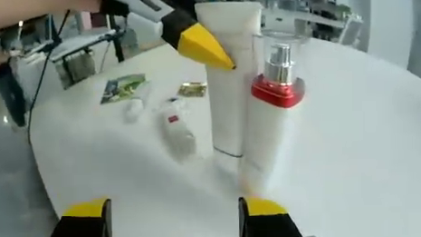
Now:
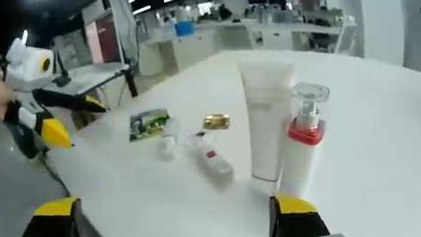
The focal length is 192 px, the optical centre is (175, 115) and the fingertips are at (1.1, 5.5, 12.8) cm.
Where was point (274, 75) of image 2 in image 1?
[239, 16]
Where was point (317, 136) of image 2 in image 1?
[290, 95]
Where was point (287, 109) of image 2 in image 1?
[253, 58]
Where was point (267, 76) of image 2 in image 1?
[231, 17]
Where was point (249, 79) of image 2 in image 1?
[210, 21]
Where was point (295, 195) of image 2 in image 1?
[263, 186]
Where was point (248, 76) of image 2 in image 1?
[209, 17]
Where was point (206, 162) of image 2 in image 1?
[167, 127]
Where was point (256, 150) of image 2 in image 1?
[218, 113]
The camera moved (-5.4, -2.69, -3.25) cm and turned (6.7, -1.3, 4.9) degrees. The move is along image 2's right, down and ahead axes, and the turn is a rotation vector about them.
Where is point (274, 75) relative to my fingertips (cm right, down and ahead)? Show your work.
Match in image 1: (239, 16)
Lens distortion: too large to triangulate
Depth by eye ≈ 17.3 cm
Right of the camera ≈ 10.1 cm
Down from the camera ≈ -4.0 cm
Offset = (right, down, depth) - fingertips = (10.1, -4.0, 17.3) - (1.1, 5.5, 12.8) = (9.0, -9.5, 4.5) cm
Would the fingertips close on that exact spot? no
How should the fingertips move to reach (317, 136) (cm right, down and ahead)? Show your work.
Match in image 1: (290, 95)
Lens distortion: too large to triangulate
Depth by eye ≈ 14.7 cm
Right of the camera ≈ 13.7 cm
Down from the camera ≈ 2.0 cm
Offset = (right, down, depth) - fingertips = (13.7, 2.0, 14.7) - (1.1, 5.5, 12.8) = (12.6, -3.5, 1.9) cm
Would the fingertips close on that exact spot? no
